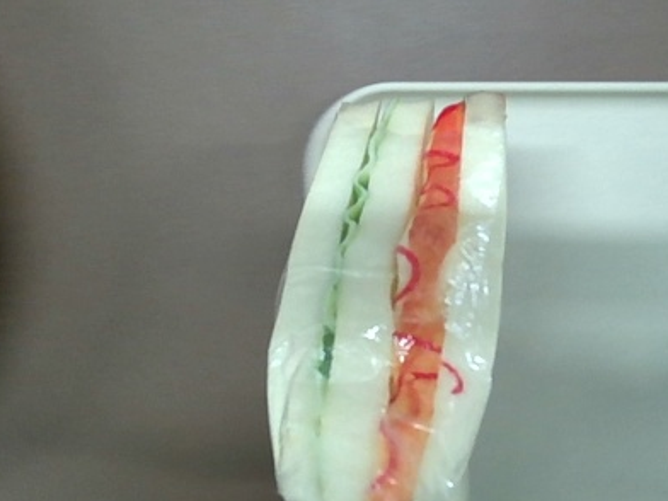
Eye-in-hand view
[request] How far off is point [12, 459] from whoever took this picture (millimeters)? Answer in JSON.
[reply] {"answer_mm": 335}
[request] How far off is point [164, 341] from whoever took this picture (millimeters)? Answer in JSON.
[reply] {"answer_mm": 309}
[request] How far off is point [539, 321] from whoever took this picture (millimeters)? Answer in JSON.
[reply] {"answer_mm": 272}
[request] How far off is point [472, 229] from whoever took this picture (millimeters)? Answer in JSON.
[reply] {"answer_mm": 140}
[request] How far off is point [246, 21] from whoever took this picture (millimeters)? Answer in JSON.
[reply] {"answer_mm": 275}
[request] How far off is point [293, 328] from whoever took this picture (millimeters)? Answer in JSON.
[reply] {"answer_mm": 134}
